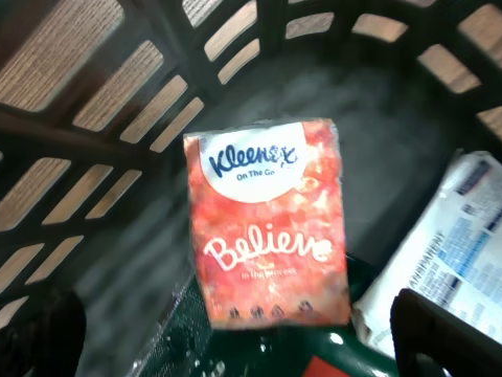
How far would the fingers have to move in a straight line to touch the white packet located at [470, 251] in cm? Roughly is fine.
approx. 10 cm
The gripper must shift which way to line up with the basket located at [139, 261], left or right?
left
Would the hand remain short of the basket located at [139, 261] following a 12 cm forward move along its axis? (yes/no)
no
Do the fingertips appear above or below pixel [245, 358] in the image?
above
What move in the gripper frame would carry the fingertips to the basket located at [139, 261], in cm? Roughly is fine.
left by 4 cm; down by 2 cm; forward by 5 cm
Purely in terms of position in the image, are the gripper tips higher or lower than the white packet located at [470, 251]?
lower
